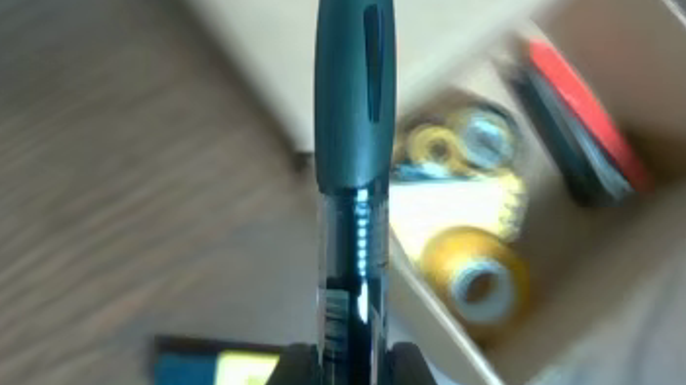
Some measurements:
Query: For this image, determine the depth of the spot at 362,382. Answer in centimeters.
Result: 8 cm
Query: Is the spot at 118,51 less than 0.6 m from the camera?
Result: Yes
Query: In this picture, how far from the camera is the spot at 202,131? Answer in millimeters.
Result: 371 mm
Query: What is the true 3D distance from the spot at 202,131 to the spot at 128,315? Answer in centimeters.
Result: 11 cm
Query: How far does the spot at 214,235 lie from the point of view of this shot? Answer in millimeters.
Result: 363 mm
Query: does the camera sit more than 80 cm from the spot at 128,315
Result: No
